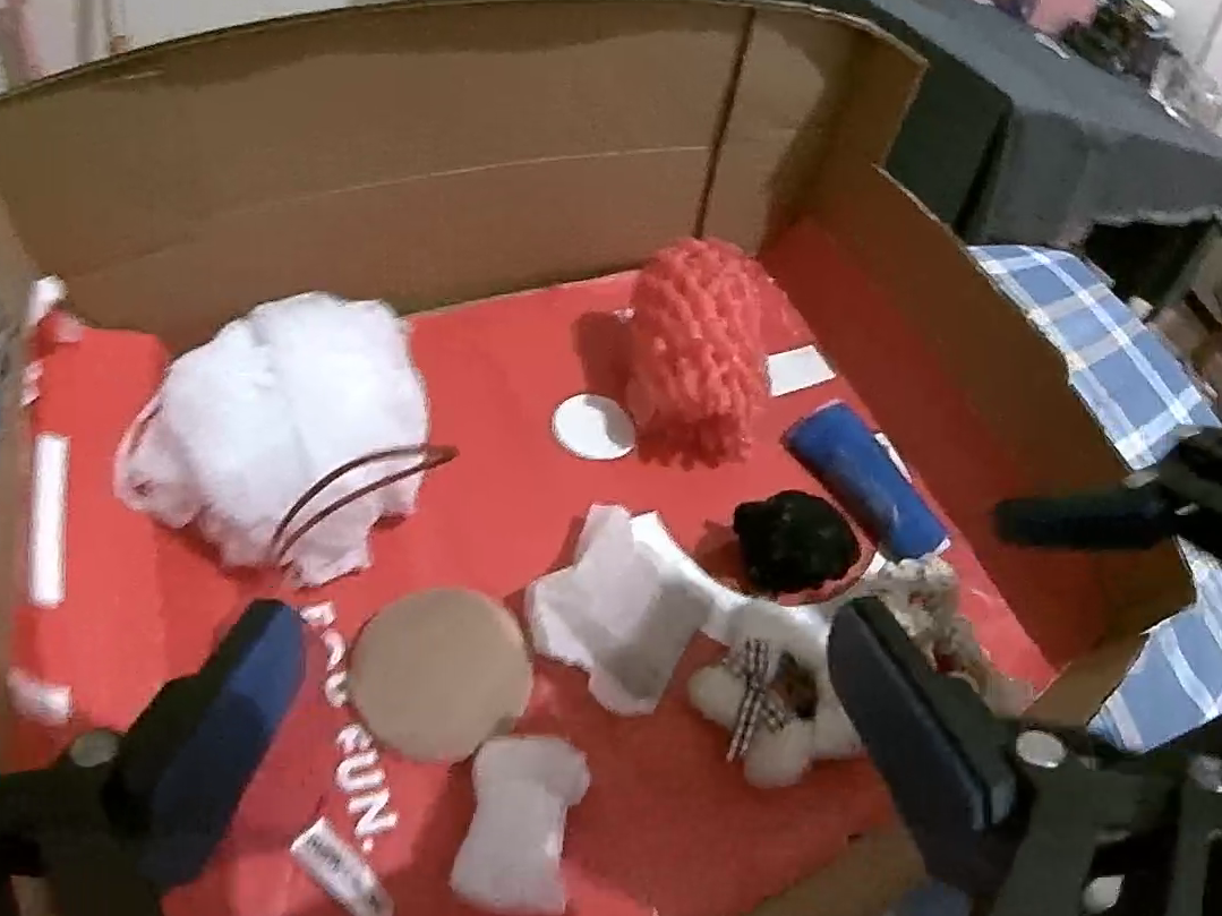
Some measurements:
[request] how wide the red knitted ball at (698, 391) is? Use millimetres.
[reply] 49 millimetres.
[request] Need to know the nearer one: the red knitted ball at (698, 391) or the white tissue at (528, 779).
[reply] The white tissue.
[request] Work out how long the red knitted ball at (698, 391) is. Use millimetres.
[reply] 83 millimetres.
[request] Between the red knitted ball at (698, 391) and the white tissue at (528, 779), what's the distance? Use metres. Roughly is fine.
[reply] 0.14 metres.
